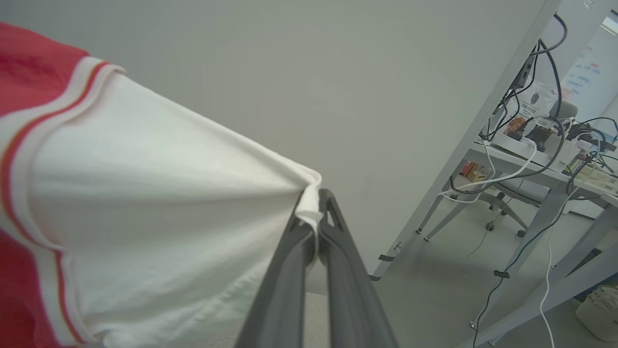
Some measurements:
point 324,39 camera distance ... 435 millimetres.
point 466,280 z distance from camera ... 1396 millimetres.
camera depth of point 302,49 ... 445 millimetres.
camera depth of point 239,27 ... 430 millimetres.
